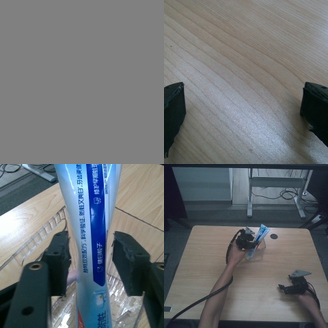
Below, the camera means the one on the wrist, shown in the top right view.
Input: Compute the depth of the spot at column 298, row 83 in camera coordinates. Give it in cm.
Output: 11.8
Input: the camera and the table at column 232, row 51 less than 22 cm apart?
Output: yes
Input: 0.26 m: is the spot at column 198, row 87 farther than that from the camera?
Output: no
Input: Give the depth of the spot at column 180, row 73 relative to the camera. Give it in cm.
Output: 11.4
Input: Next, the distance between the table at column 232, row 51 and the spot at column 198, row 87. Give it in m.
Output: 0.043
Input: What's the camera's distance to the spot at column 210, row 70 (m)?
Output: 0.117
